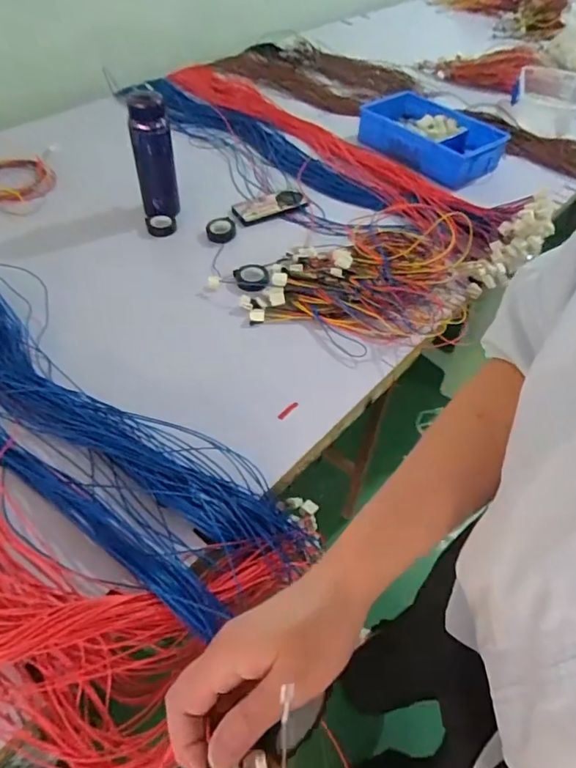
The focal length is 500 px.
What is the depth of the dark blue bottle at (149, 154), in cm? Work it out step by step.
Edges: (143, 89), (166, 217)
True span ≈ 25.7 cm
Apparent span = √((166 − 143)² + (217 − 89)²) = 130 px
Distance = focal length × true span / apparent span = 500 × 25.7 / 130 = 98.8 cm
